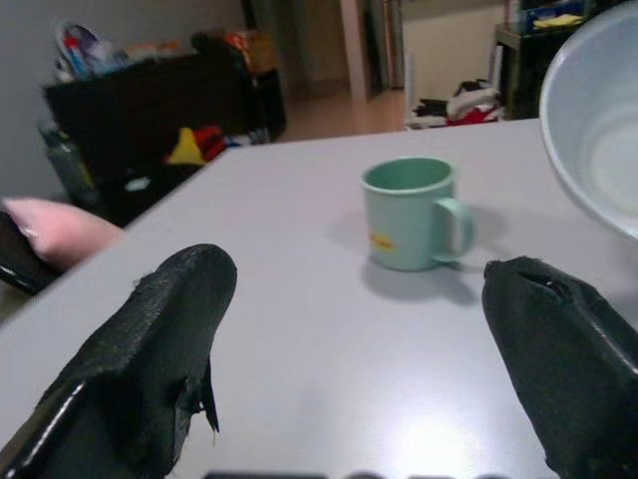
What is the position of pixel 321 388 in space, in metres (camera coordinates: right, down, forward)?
(0.000, 0.097, 0.267)

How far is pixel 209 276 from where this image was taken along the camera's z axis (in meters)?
0.084

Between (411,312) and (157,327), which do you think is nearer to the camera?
(157,327)

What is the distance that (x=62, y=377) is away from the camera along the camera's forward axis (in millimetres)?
61

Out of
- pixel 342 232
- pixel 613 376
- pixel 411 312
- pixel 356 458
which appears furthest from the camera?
pixel 342 232

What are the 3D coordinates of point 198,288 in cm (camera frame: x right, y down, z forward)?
(-2.4, 0.9, 7.8)

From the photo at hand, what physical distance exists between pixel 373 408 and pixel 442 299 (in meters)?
0.113

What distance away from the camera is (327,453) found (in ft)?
0.750

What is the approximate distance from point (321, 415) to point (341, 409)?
13mm

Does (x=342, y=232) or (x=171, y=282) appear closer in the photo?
(x=171, y=282)

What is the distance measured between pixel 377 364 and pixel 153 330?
0.764 feet

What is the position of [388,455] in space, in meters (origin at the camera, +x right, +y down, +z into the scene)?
(0.036, 0.117, 0.222)

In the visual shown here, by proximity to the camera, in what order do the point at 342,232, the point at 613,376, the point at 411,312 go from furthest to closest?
the point at 342,232
the point at 411,312
the point at 613,376

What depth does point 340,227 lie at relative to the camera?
0.446 m

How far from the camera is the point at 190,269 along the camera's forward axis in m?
0.078

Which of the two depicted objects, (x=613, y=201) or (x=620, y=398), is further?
(x=613, y=201)

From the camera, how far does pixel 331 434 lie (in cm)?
23.8

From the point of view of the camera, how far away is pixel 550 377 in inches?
2.92

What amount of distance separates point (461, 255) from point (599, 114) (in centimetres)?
13.3

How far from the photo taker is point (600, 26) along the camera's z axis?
0.239 meters

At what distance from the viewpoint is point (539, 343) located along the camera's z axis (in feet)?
0.252

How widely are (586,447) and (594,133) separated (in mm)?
261

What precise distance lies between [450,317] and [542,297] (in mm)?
240
